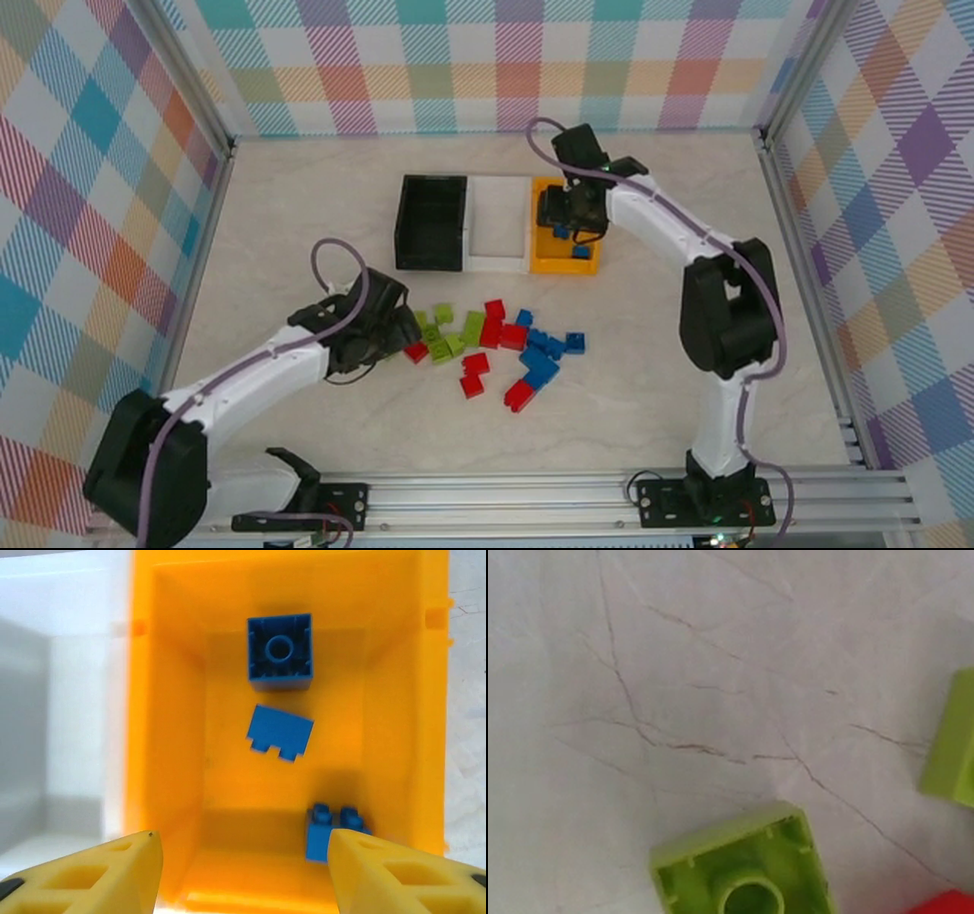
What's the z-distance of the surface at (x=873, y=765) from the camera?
149 mm
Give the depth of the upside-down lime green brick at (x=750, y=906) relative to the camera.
132 mm
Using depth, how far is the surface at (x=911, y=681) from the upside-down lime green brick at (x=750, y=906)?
65 mm
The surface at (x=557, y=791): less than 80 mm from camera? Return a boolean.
false
